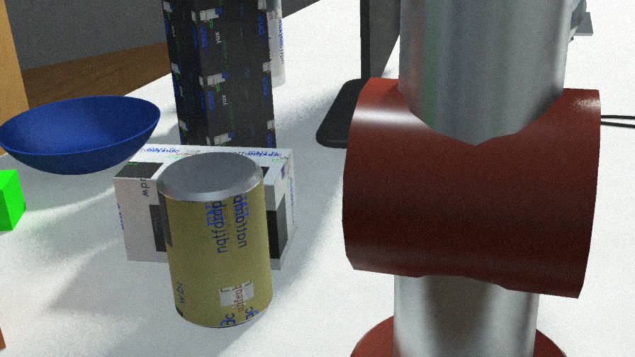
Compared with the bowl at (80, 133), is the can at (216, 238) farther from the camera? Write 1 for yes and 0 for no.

0

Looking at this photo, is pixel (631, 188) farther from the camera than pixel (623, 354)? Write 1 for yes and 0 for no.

1

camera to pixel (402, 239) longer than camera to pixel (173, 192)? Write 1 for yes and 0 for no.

0

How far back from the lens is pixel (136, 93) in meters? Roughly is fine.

About 1.00 m from the camera.

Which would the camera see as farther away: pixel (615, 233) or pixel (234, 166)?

That would be pixel (615, 233).

